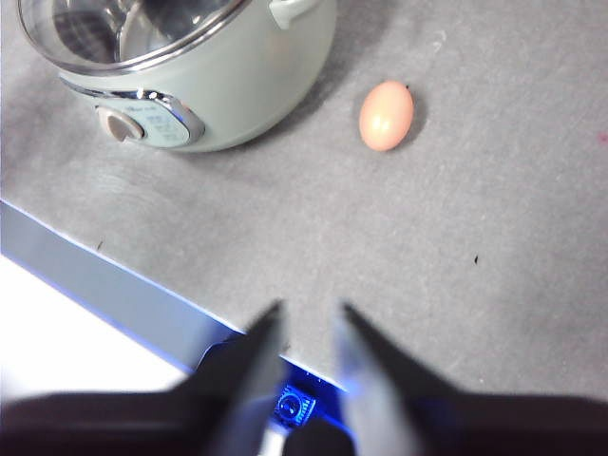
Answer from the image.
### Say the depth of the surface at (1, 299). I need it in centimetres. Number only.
44.3

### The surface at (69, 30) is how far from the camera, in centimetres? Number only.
36.8

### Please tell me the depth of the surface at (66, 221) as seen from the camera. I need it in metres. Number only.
0.446

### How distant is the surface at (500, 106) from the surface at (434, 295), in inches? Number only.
6.6

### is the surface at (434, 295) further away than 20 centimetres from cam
yes

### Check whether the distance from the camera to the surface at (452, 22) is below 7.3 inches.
no

